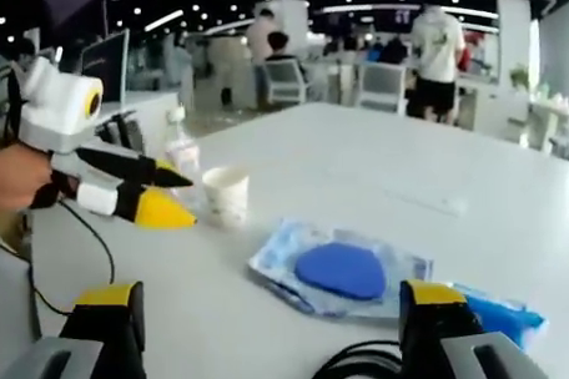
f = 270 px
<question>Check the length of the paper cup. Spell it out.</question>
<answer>nine centimetres</answer>
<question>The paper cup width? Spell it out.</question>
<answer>six centimetres</answer>
